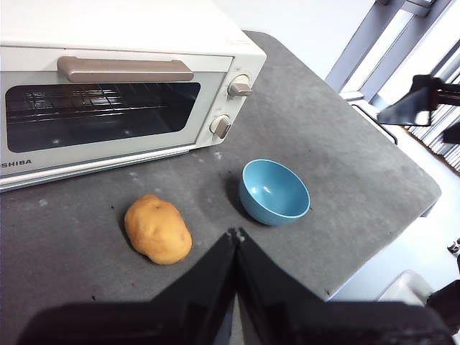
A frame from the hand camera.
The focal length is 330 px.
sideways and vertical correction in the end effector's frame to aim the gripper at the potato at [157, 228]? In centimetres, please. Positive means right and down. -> [-9.1, 12.2]
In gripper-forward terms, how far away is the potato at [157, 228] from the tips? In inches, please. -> 8.9
